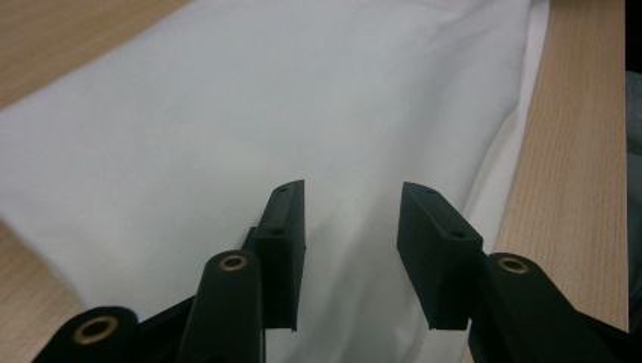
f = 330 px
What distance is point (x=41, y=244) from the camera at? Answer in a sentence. The camera is 11.5 cm from point (x=41, y=244).
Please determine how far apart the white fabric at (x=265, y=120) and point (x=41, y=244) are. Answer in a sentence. The distance is about 9.8 cm.
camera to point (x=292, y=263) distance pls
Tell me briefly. 7.4 cm.
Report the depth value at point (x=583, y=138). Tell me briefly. About 16.9 cm from the camera.
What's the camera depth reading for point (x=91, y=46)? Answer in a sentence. The camera is 18.0 cm from point (x=91, y=46).
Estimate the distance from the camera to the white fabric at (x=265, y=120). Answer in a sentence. It's roughly 15.6 cm from the lens.
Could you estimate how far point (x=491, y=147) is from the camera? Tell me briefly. Close to 15.9 cm.
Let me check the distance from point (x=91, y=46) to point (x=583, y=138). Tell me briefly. Best guess: 26.8 cm.
